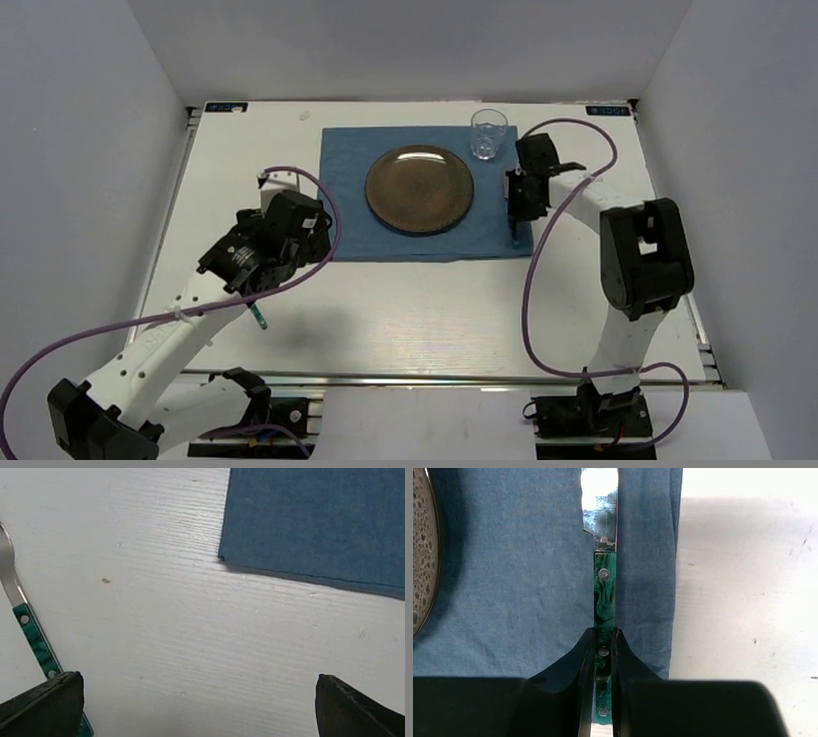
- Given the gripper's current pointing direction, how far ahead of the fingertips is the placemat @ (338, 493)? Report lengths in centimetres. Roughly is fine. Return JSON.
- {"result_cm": 20}
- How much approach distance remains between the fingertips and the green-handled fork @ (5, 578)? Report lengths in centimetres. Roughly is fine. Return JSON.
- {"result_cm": 16}
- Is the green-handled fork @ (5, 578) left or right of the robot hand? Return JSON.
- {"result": "left"}
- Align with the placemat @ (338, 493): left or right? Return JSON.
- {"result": "right"}
